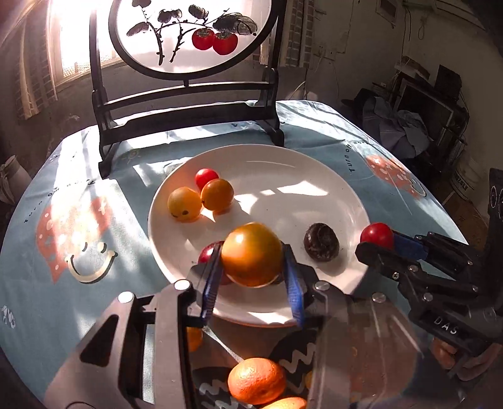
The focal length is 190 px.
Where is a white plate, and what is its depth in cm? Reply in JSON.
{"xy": [283, 201], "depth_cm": 25.5}
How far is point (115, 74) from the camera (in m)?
0.590
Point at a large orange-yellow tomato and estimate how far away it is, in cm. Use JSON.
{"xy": [248, 261], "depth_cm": 9.9}
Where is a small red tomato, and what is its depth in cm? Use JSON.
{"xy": [206, 176], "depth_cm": 23.8}
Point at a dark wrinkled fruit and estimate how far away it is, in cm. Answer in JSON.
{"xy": [321, 241], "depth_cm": 18.6}
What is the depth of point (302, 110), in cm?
51.6
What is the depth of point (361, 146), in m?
0.382
